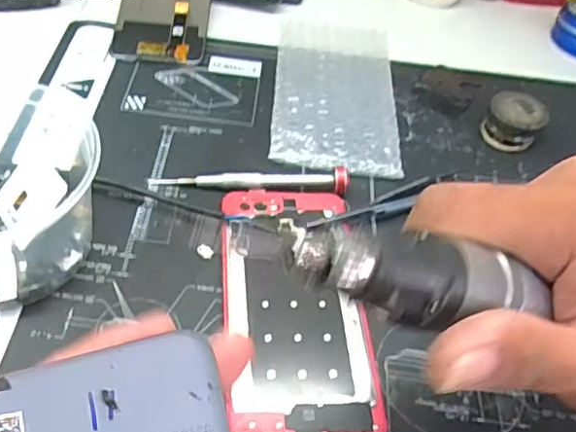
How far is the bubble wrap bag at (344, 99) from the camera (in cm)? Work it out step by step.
Edge pixels: (326, 24), (326, 169)
Real span parallel to the image plane ≈ 10.5 cm
Apparent span = 169 - 24 = 145 px
Focal length ≈ 590 px
Distance = focal length · real span / apparent span = 590 · 10.5 / 145 = 42.7 cm
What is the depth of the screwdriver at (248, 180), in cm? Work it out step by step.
Edge pixels: (146, 181), (349, 181)
Real span parallel to the image plane ≈ 12.4 cm
Apparent span = 349 - 146 = 203 px
Distance = focal length · real span / apparent span = 590 · 12.4 / 203 = 36.0 cm
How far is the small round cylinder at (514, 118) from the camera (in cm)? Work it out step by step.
Edge pixels: (481, 121), (549, 121)
Real span parallel to the image plane ≈ 4.6 cm
Apparent span = 549 - 481 = 68 px
Distance = focal length · real span / apparent span = 590 · 4.6 / 68 = 39.9 cm
